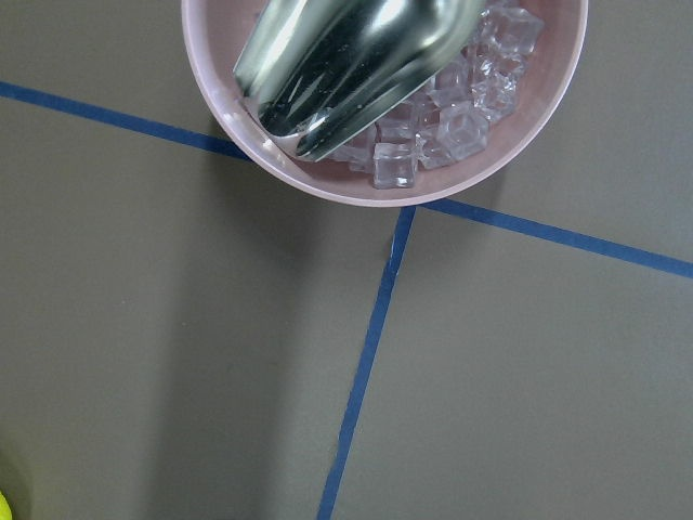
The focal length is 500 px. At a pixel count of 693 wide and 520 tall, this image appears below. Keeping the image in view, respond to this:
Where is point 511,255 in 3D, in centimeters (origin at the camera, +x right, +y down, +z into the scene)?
(11.4, -0.2, 34.8)

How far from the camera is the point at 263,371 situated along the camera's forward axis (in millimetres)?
361

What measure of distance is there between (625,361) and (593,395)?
0.107 ft

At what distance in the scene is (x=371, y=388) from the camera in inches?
14.12

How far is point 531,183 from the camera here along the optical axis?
0.345m

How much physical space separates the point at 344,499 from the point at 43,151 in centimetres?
33.2

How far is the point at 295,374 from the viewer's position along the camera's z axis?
36.0 cm

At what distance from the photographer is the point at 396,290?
353 mm

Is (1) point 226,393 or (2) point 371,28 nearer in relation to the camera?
(2) point 371,28

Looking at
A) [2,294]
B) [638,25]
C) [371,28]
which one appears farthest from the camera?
[2,294]

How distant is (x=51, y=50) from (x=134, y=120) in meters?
0.077

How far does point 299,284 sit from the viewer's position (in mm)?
356

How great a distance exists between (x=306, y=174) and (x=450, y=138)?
0.088 m

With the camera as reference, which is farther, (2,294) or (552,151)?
(2,294)

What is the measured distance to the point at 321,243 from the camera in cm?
35.3

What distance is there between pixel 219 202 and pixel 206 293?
0.216 ft

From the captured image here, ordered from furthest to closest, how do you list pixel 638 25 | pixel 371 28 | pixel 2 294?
pixel 2 294, pixel 638 25, pixel 371 28

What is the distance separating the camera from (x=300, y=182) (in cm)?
26.0

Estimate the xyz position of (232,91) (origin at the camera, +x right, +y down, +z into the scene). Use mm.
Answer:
(-65, -94, 282)

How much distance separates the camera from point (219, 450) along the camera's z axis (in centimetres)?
36.7

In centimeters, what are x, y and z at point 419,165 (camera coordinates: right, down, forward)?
(4.3, -5.6, 30.2)

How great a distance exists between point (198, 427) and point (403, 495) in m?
0.157

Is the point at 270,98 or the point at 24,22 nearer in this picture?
the point at 270,98
